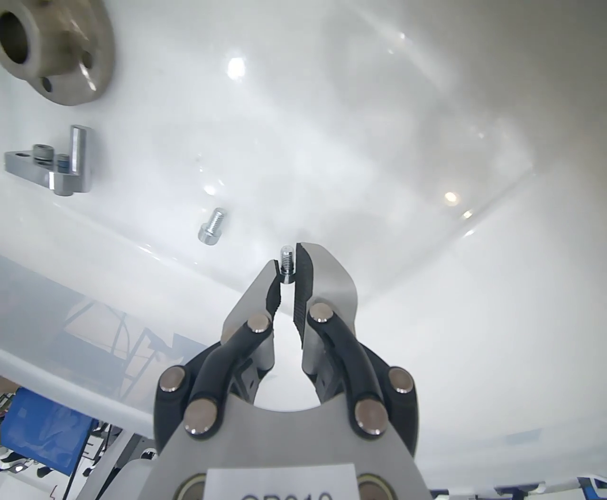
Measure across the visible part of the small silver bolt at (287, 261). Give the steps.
Physical span ≈ 2.1 cm
Opposite edges: (287, 245), (287, 284)
Span in pixels = 284 - 245 = 39 px
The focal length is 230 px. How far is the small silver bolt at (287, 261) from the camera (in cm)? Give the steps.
Depth = focal length · physical span / span in pixels = 230 · 2.1 / 39 = 12.4 cm
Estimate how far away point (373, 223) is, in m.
0.126
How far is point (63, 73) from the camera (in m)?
0.086
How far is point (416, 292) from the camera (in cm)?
15.5
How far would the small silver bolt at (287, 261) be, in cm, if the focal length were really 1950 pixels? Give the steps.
Depth = focal length · physical span / span in pixels = 1950 · 2.1 / 39 = 105.0 cm
